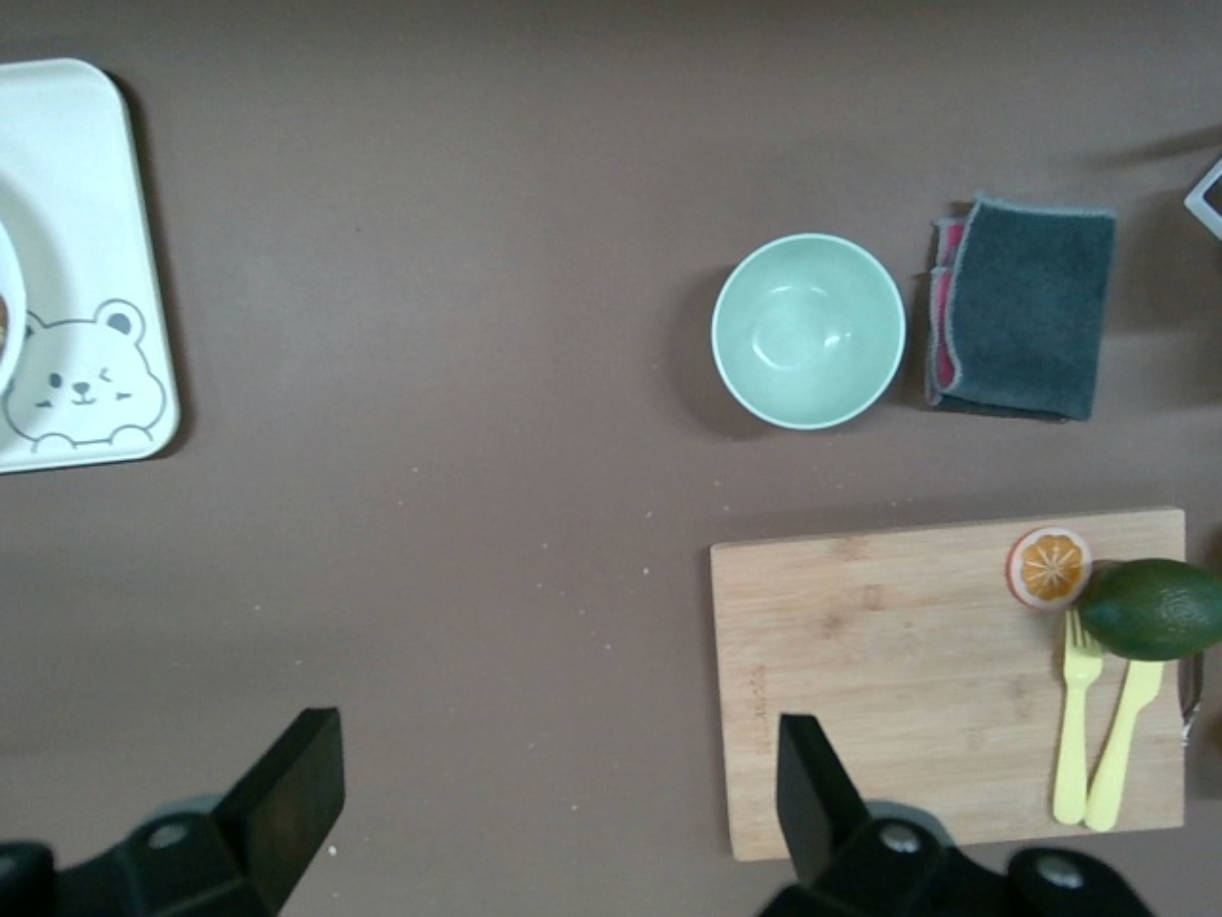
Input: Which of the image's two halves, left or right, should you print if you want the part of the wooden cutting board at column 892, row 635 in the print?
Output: right
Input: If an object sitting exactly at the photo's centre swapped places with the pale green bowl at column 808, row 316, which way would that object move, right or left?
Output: right
